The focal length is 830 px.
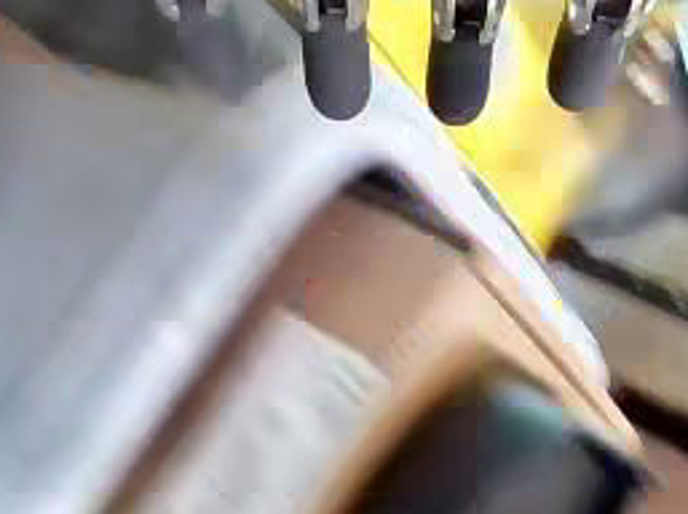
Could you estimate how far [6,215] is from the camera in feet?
1.13

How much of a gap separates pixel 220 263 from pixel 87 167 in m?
0.09

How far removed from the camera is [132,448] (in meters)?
0.28

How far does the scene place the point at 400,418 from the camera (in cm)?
28.0

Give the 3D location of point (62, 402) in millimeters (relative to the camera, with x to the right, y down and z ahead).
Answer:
(-88, 47, 269)

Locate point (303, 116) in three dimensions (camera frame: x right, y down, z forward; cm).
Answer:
(-1.2, -4.4, 27.1)

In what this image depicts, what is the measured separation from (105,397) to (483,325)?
0.13m

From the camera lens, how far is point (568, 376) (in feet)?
1.16

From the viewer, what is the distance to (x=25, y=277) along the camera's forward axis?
0.32 metres

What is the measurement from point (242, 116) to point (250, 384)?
87 mm

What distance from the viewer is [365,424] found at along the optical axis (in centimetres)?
27.5

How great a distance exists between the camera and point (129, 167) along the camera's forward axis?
0.990 feet

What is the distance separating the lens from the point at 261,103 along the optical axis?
0.903 feet

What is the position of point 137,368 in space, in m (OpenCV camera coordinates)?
(-0.065, 0.036, 0.267)

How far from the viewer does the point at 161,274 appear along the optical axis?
10.59 inches

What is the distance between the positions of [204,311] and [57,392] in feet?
0.17

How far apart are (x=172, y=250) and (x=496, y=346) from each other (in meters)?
0.12

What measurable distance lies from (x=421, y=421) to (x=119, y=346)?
10.3 cm
